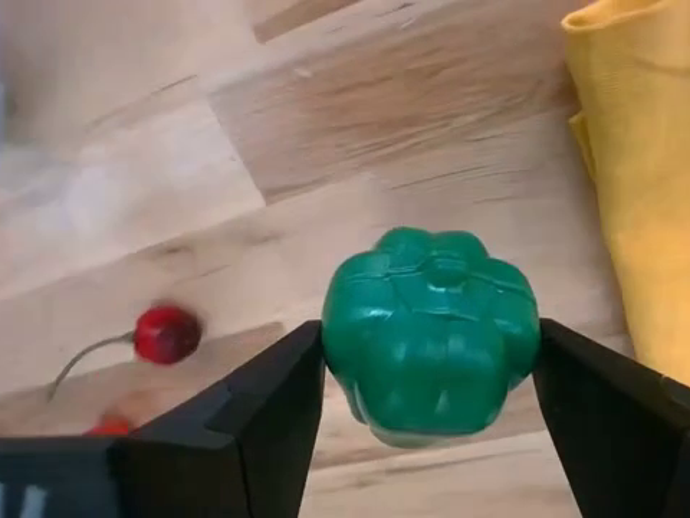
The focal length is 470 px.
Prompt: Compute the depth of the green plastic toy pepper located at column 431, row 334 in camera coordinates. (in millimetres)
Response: 86

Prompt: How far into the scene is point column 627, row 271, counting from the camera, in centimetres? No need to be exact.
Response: 13

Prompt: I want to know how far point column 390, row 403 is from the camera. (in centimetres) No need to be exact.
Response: 9

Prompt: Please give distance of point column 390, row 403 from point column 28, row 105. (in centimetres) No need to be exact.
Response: 15

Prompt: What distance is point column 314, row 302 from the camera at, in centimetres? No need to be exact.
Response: 17

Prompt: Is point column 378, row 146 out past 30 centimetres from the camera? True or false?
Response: False.

